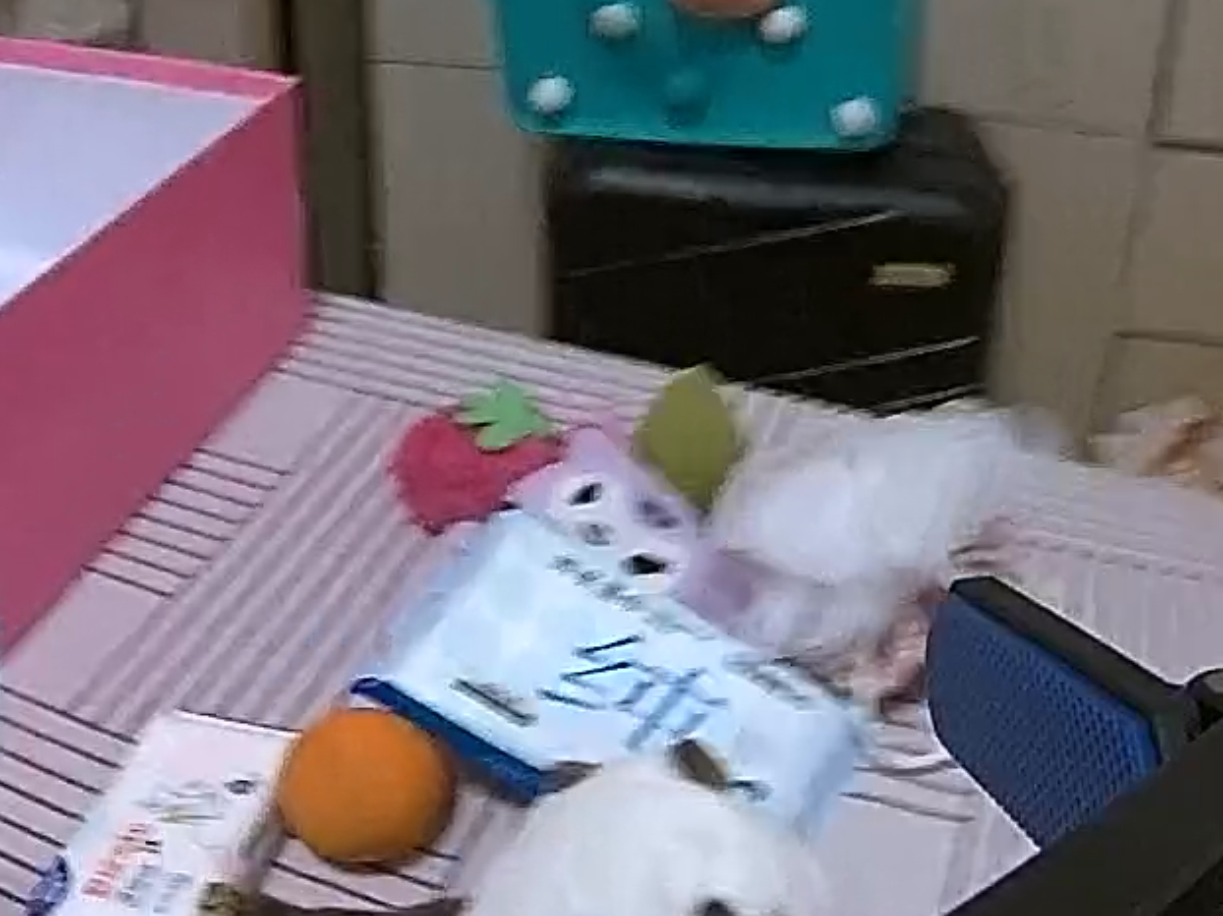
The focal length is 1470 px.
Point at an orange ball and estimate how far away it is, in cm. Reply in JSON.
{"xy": [360, 781], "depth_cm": 34.7}
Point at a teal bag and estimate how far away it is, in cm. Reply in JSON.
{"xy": [775, 36], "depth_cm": 100.8}
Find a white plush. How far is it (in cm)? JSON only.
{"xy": [579, 915], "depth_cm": 27.7}
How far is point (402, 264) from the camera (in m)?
1.41
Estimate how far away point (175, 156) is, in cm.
58.8
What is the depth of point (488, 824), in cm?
36.9
